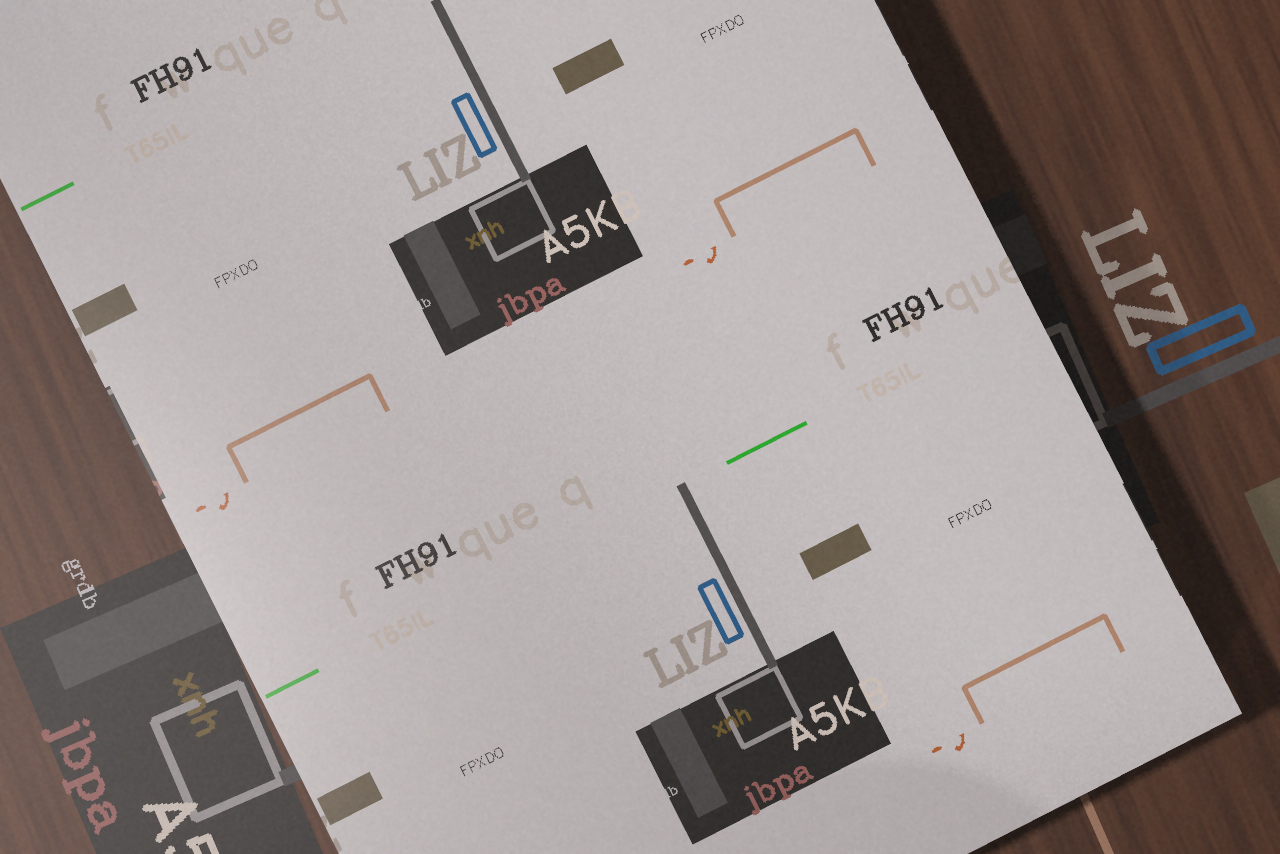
From where this photo was taken, how far away is the spot at pixel (303, 196)?

65.8 centimetres

Could you work out the distance between the spot at pixel (291, 740) and the spot at pixel (303, 196)?

10.1 centimetres

How far off is the spot at pixel (291, 740) from whoever took this picture?

65.4 centimetres

Quick sanity check: the spot at pixel (673, 752) more than 100 centimetres out from the camera? Answer yes or no.

no

What's the depth to the spot at pixel (755, 641)?

65.5 centimetres

